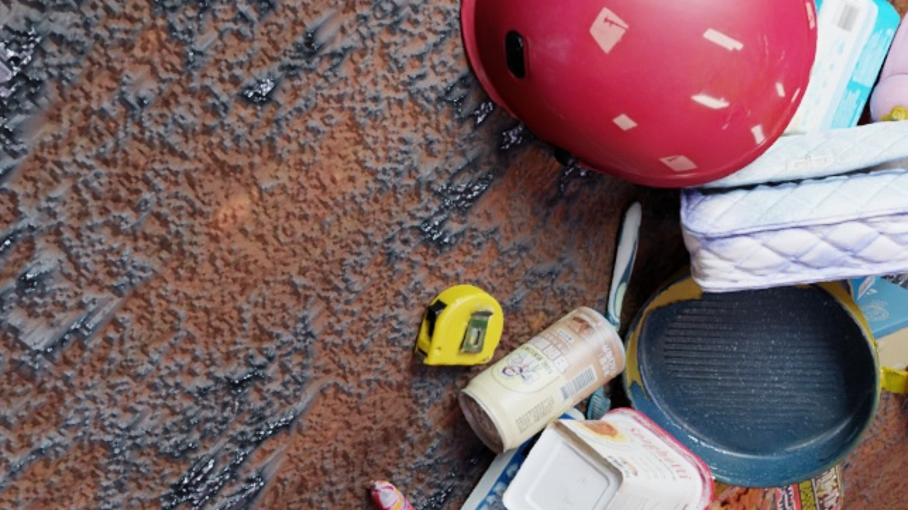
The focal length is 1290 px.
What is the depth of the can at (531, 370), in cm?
93.8
